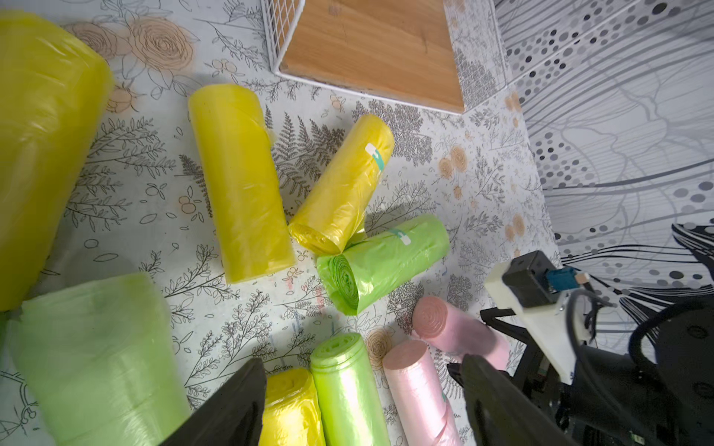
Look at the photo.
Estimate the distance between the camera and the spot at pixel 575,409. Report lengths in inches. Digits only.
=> 7.8
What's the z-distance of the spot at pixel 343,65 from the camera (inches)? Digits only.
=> 11.1
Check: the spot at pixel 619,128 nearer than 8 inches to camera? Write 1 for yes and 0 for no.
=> 0
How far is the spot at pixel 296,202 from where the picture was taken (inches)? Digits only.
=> 9.5
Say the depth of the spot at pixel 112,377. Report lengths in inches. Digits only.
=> 5.0
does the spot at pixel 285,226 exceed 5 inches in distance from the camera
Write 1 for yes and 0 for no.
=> 1
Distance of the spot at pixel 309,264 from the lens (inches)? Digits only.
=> 9.4
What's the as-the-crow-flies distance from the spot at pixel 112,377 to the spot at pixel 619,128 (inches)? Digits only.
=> 29.8
